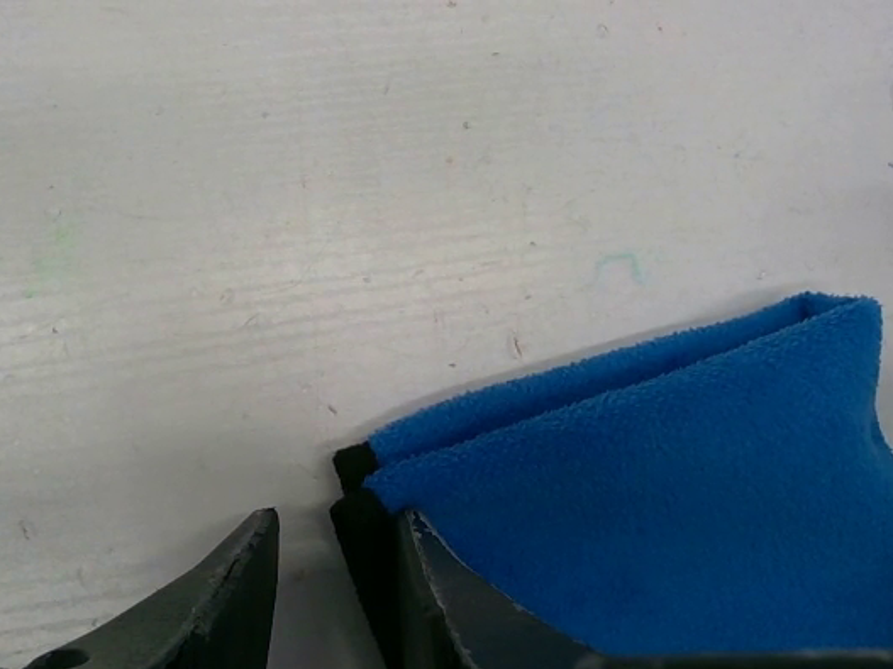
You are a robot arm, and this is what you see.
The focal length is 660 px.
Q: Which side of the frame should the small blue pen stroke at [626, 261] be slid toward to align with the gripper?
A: Left.
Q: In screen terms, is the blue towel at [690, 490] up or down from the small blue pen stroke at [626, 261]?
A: Down.
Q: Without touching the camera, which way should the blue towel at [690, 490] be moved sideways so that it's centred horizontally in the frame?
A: Left.
